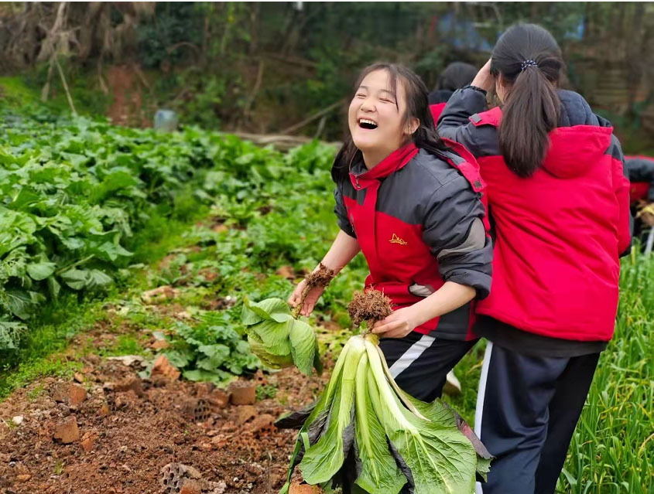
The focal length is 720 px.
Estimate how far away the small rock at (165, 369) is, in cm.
360.0
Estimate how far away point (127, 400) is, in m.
3.248
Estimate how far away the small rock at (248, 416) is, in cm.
335.9
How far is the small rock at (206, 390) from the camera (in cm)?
353.1
